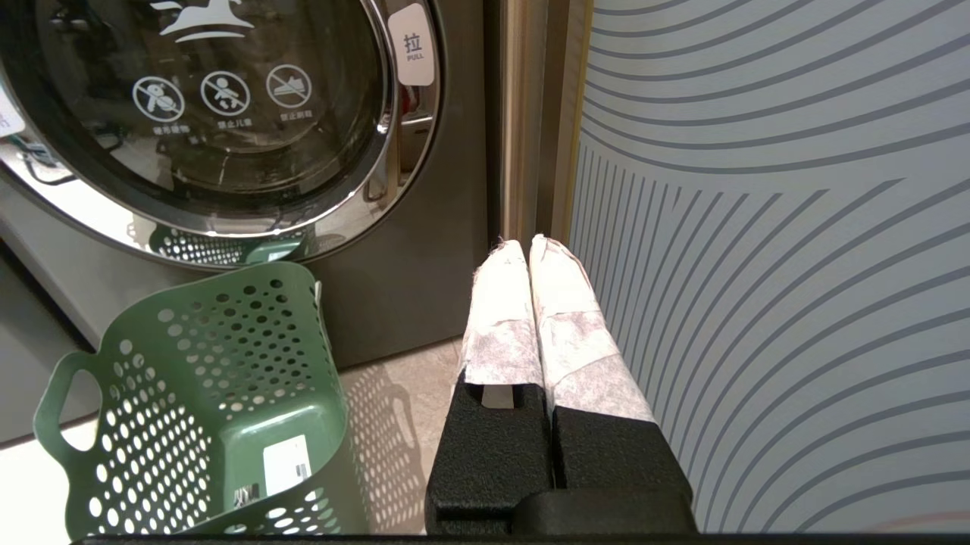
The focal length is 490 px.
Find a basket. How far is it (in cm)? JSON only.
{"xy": [220, 455], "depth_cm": 82.1}
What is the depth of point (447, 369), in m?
0.961
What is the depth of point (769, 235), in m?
0.221
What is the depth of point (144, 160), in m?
0.615
